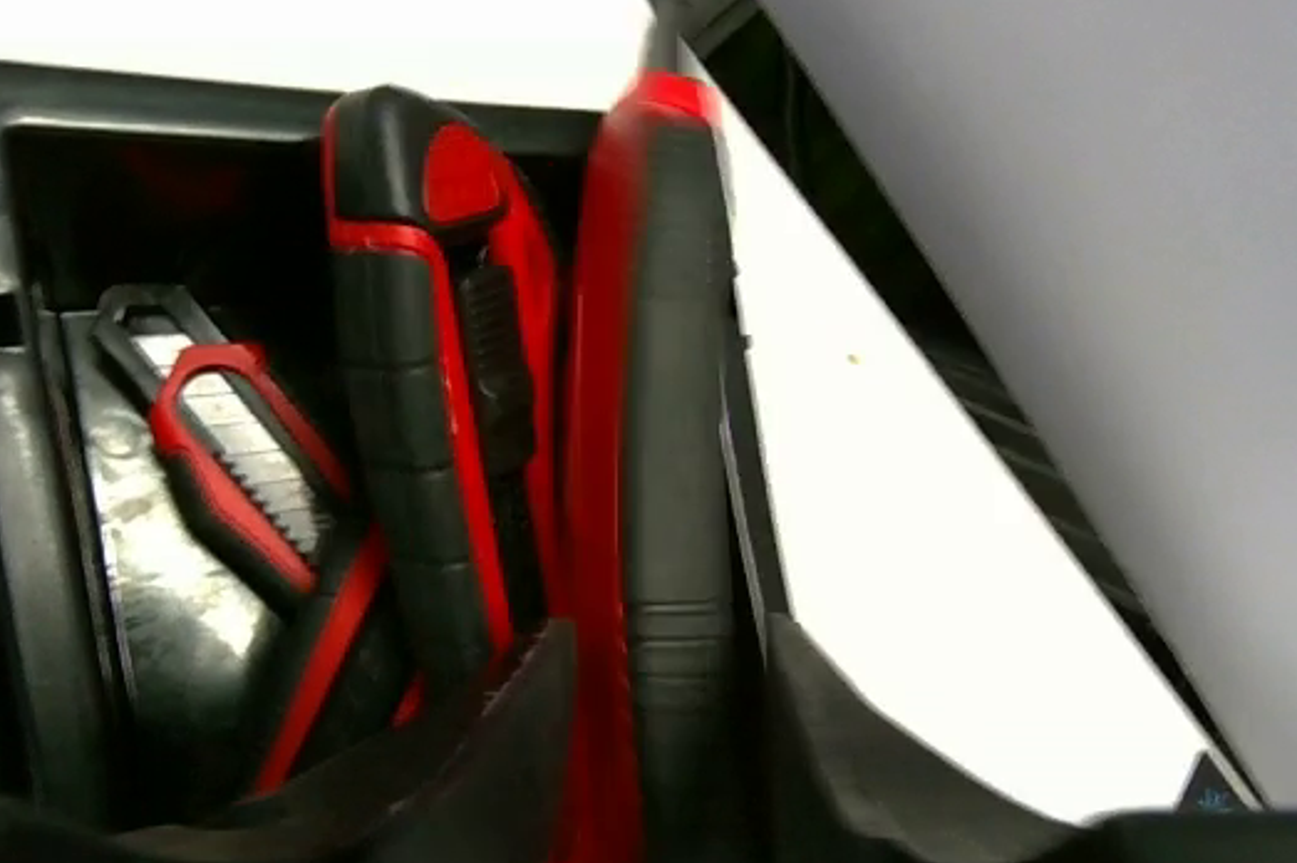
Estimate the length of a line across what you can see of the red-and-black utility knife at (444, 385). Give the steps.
Actual span ≈ 3.0 cm
Endpoints: (349, 394), (549, 377)
Span in pixels = √((549 - 349)² + (394 - 377)²) = 201 px
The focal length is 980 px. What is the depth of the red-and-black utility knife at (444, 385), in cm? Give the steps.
Distance from the camera = focal length × actual span / span in pixels = 980 × 3.0 / 201 = 14.6 cm
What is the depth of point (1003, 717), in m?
0.314
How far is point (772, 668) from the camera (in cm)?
13.0
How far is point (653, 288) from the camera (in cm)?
13.6
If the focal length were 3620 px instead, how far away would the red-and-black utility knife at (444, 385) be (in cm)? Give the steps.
Distance from the camera = focal length × actual span / span in pixels = 3620 × 3.0 / 201 = 54.0 cm
